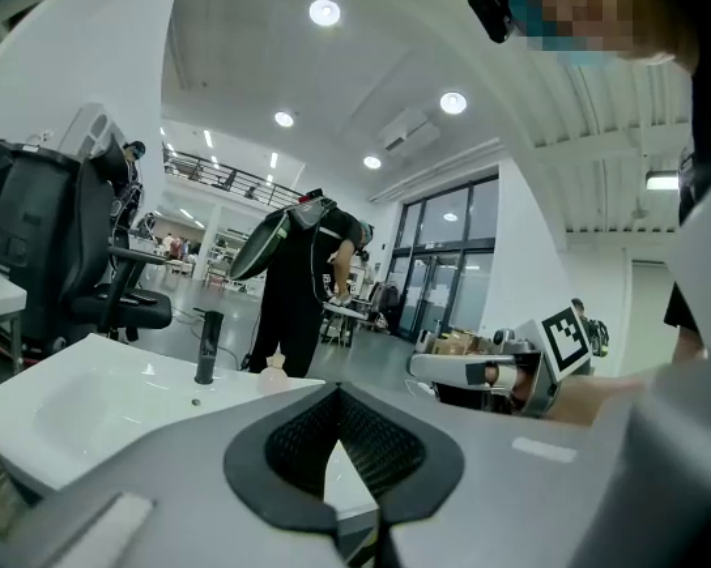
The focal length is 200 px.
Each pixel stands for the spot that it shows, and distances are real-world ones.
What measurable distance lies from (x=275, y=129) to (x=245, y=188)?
1948 mm

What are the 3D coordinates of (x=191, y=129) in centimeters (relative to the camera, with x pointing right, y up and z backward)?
(-481.8, 481.8, -391.6)

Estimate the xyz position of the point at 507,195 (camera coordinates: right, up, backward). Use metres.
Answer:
(3.072, 1.777, -3.318)

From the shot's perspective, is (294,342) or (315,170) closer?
(294,342)

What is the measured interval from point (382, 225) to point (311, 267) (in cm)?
581.7

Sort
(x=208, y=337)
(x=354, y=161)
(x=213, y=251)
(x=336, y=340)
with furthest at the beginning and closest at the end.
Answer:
(x=354, y=161)
(x=213, y=251)
(x=336, y=340)
(x=208, y=337)

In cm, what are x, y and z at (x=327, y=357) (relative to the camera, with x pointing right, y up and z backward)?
(-32.8, -88.2, -225.8)

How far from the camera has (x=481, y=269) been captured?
3917mm

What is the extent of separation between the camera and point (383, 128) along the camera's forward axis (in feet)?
14.467

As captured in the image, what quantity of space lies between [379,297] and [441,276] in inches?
68.07

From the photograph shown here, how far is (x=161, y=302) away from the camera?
0.771 metres

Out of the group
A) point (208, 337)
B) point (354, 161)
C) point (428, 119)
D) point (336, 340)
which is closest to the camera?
point (208, 337)

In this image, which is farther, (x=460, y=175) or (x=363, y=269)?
(x=460, y=175)

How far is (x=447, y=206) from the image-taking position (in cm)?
502.2

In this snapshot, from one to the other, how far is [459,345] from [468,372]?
3381mm

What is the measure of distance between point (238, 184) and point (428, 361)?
6.490 m

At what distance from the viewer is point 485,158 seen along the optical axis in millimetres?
3759

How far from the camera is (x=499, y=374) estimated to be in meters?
0.167

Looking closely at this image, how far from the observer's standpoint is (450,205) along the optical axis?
16.216 feet

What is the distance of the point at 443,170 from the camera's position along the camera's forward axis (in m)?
4.623

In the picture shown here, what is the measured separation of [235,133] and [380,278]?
6412mm

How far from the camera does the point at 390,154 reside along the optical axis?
17.124ft

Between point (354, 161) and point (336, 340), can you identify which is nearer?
point (336, 340)
